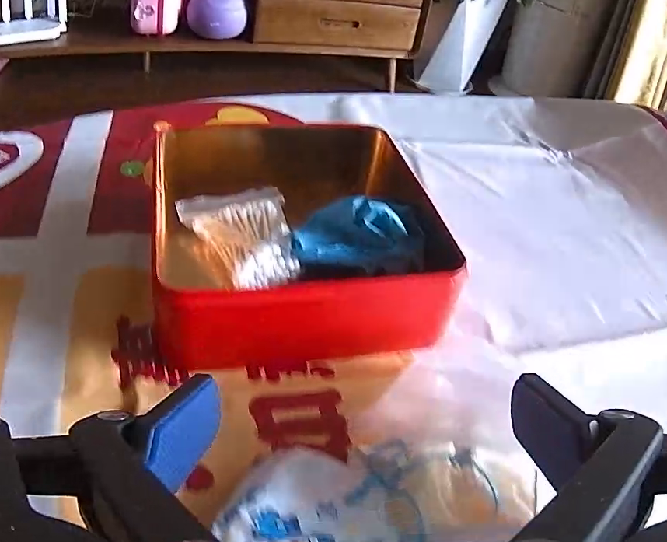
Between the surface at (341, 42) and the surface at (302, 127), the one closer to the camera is the surface at (302, 127).
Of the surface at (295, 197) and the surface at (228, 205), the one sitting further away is the surface at (295, 197).
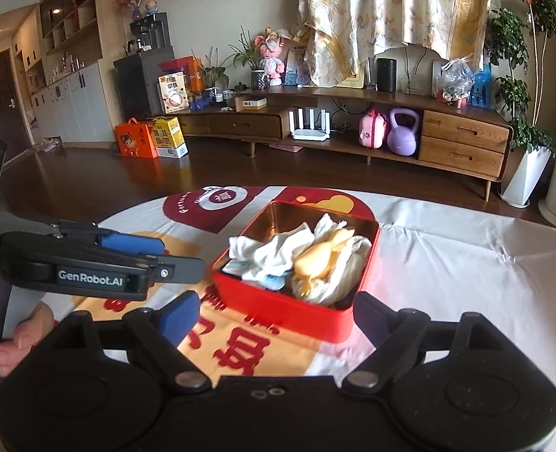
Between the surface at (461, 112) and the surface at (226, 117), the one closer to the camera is the surface at (461, 112).
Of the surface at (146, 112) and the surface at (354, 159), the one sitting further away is the surface at (146, 112).
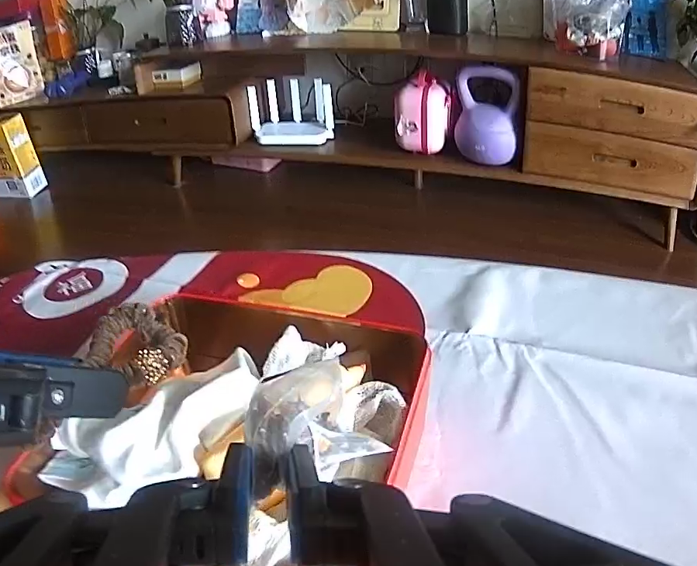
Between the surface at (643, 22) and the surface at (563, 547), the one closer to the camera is the surface at (563, 547).
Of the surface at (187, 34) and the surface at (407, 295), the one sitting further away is the surface at (187, 34).
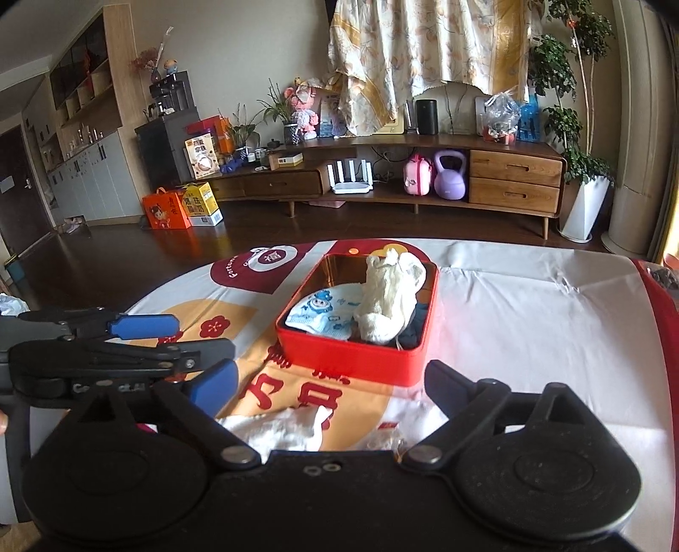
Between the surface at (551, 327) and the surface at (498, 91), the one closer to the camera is the surface at (551, 327).
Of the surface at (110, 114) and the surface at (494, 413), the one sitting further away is the surface at (110, 114).
